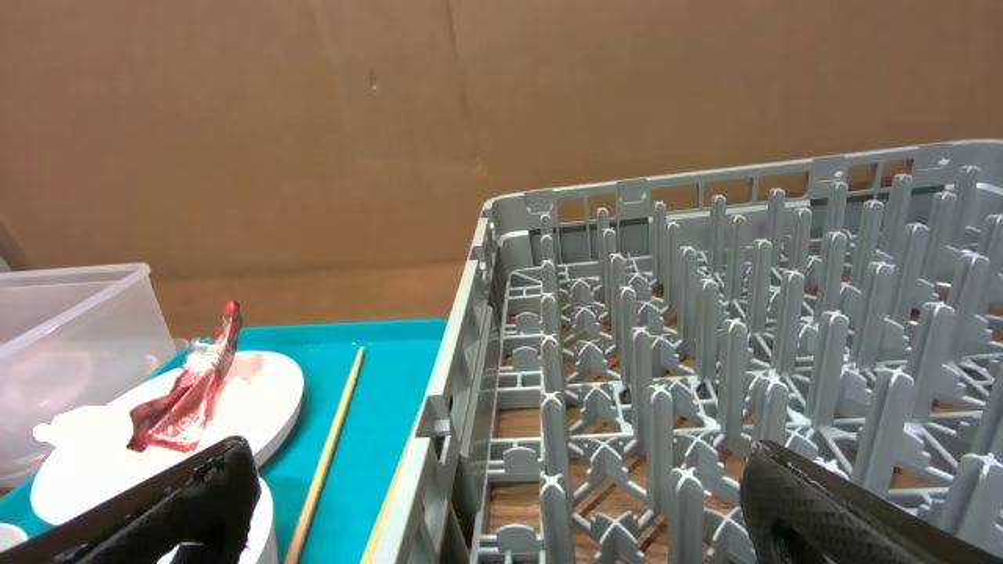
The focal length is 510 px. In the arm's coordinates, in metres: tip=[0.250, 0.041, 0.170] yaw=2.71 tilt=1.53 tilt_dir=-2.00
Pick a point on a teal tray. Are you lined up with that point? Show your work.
Teal tray: at (398, 342)
Where the gripper would land if it went straight down: below the image
Error right in the image ≈ -0.125 m
Error up in the image ≈ 0.344 m
Image right, in the arm's axes = (cos(yaw), sin(yaw)) = (cos(2.71), sin(2.71)) = (-0.908, 0.418)
Image up, in the arm's axes = (-sin(yaw), cos(yaw)) = (-0.418, -0.908)
Move = error right × image right + error up × image up = -0.125 × (-0.908, 0.418) + 0.344 × (-0.418, -0.908) = (-0.030, -0.365) m
Target = tip + move = (0.250, 0.041) + (-0.030, -0.365) = (0.220, -0.324) m
Length of the move = √((-0.030)² + (-0.365)²) = 0.366 m
Lined up (within 0.02 m)? 0.366 ≥ 0.02, so no
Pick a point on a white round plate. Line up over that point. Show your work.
White round plate: at (91, 469)
Where the gripper would land if it went straight down: below the image
Error right in the image ≈ -0.309 m
Error up in the image ≈ 0.184 m
Image right, in the arm's axes = (cos(yaw), sin(yaw)) = (cos(2.71), sin(2.71)) = (-0.908, 0.418)
Image up, in the arm's axes = (-sin(yaw), cos(yaw)) = (-0.418, -0.908)
Move = error right × image right + error up × image up = -0.309 × (-0.908, 0.418) + 0.184 × (-0.418, -0.908) = (0.204, -0.296) m
Target = tip + move = (0.250, 0.041) + (0.204, -0.296) = (0.454, -0.255) m
Length of the move = √(0.204² + (-0.296)²) = 0.359 m
Already lined up (within 0.02 m)? 0.359 ≥ 0.02, so no
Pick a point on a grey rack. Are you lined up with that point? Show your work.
Grey rack: at (580, 326)
Where the gripper would land if it went straight down: below the image
Error right in the image ≈ 0.047 m
Error up in the image ≈ 0.304 m
Image right, in the arm's axes = (cos(yaw), sin(yaw)) = (cos(2.71), sin(2.71)) = (-0.908, 0.418)
Image up, in the arm's axes = (-sin(yaw), cos(yaw)) = (-0.418, -0.908)
Move = error right × image right + error up × image up = 0.047 × (-0.908, 0.418) + 0.304 × (-0.418, -0.908) = (-0.170, -0.256) m
Target = tip + move = (0.250, 0.041) + (-0.170, -0.256) = (0.080, -0.215) m
Length of the move = √((-0.170)² + (-0.256)²) = 0.307 m
Lined up (within 0.02 m)? 0.307 ≥ 0.02, so no
